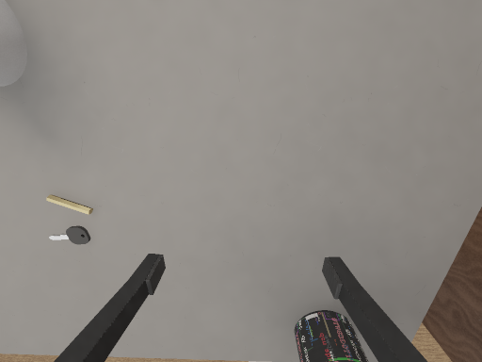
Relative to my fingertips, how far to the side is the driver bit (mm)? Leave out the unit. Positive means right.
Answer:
-173
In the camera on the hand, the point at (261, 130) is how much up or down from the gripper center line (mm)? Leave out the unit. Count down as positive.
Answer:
-65
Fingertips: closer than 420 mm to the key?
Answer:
yes
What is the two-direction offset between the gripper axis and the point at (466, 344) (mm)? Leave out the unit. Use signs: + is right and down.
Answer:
+322, +237
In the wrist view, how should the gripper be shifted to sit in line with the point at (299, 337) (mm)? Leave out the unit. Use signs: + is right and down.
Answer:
+70, +179
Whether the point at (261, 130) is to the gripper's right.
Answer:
yes
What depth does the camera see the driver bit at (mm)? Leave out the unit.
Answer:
195
